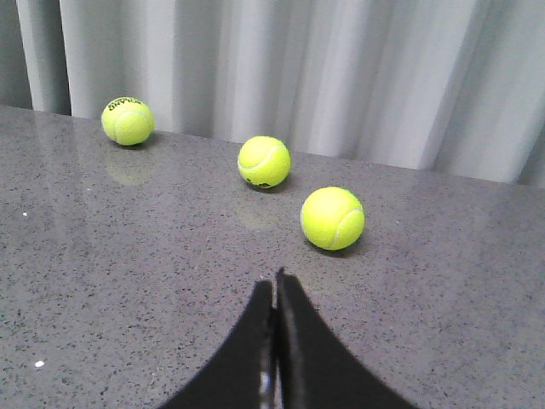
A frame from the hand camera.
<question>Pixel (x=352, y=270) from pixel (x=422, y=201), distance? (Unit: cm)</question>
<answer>It comes to 20cm.</answer>
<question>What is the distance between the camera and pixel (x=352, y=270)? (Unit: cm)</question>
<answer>It's about 43cm away.</answer>
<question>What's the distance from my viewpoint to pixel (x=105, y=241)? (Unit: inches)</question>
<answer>Pixel (x=105, y=241) sits about 16in away.</answer>
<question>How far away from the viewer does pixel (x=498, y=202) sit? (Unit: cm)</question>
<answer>Roughly 61cm from the viewpoint.</answer>
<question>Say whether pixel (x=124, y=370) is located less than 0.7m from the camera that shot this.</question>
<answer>yes</answer>
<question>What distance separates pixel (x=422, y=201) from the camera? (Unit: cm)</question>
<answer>58cm from the camera.</answer>
